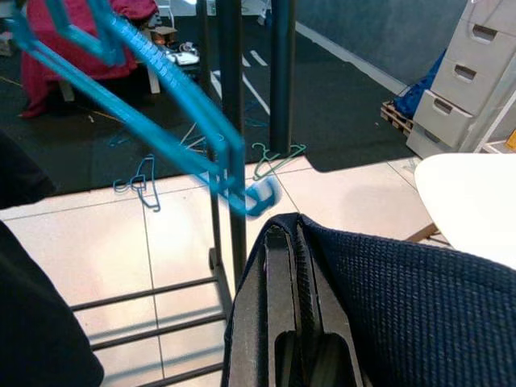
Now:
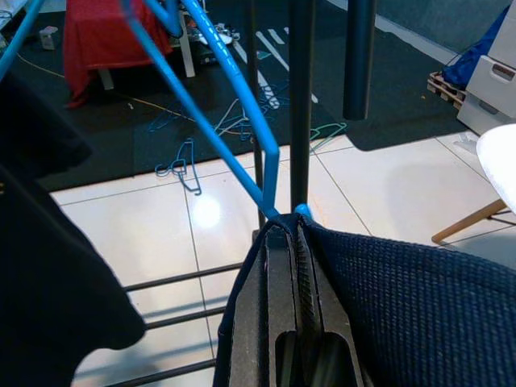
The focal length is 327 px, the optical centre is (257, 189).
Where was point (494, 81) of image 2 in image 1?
[436, 113]
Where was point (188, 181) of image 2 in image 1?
[147, 197]
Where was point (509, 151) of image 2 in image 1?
[441, 178]
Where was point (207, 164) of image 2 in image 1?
[168, 180]
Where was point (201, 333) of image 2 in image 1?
[153, 352]
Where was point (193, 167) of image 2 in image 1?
[152, 183]
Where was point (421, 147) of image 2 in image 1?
[373, 170]
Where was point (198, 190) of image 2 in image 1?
[157, 207]
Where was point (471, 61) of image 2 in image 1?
[417, 94]
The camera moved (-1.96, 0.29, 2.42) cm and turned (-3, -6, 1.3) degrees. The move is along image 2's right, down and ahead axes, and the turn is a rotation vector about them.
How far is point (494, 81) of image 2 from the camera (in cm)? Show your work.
In image 1: (436, 113)
Lens distortion: small
Corrected for the turn = (436, 113) rotated by (3, 6, -1.3) degrees = (484, 84)
Shift in x = 484 − 494 = -10 px
Pixels from centre = 484 − 257 = 227 px
Depth = (focal length × move right − pixels from centre × move ahead) / shift = (327 × (-1.96) − 227 × 2.42) / (-10) = (-640.92 − 549.34) / (-10) = -1190.26 / (-10) = 119.0 cm
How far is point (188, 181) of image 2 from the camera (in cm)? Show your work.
In image 1: (147, 197)
Lens distortion: small
Corrected for the turn = (147, 197) rotated by (3, 6, -1.3) degrees = (184, 182)
Shift in x = 184 − 188 = -4 px, too small to triangulate
Depth by eye ≈ 116.6 cm
